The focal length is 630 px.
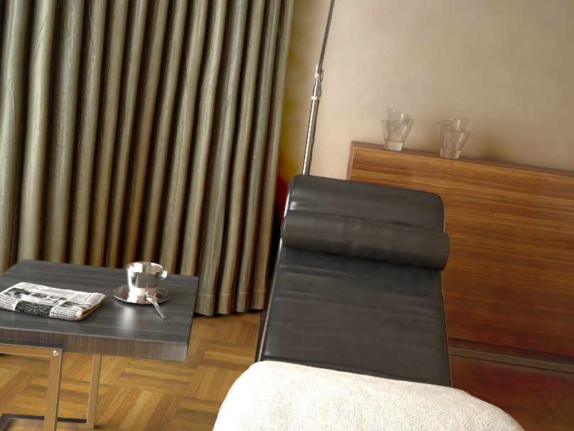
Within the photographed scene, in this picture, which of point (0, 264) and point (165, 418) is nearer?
point (165, 418)

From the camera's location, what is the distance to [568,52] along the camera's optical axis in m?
3.08

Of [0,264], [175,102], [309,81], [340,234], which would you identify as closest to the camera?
[340,234]

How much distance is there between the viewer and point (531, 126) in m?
3.17

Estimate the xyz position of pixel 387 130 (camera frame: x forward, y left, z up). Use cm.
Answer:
(290, -47, 39)

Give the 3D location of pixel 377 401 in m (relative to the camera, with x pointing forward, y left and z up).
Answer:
(1.30, -0.18, -0.37)

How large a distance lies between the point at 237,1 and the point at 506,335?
6.38 ft

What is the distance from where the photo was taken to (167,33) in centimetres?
261

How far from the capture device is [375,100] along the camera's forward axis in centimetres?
319

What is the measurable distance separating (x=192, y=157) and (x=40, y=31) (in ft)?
2.87

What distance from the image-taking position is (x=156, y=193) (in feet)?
9.02

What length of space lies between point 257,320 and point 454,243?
39.4 inches

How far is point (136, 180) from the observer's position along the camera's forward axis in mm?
2663

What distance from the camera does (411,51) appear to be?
3135 millimetres

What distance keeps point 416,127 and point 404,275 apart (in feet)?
4.14

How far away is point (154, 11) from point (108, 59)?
0.96ft

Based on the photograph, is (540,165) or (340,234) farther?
(540,165)

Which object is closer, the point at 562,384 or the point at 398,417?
the point at 398,417

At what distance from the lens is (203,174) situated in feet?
9.26

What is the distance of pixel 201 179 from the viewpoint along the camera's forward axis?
9.27ft

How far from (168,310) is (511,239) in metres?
1.80

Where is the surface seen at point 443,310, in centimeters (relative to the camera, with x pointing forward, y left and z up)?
(207, -51, -31)

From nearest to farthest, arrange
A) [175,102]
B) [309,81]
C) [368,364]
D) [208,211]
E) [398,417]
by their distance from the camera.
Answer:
[398,417]
[368,364]
[175,102]
[208,211]
[309,81]
